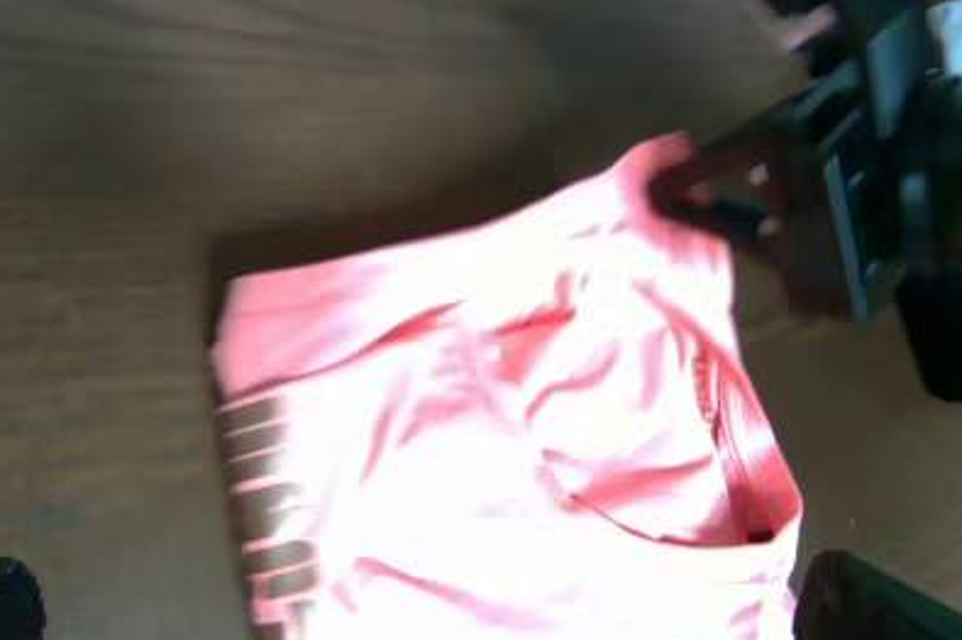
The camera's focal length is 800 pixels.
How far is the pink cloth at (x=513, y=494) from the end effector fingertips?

24.4 centimeters.

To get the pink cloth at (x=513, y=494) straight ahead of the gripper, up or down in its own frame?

Down.

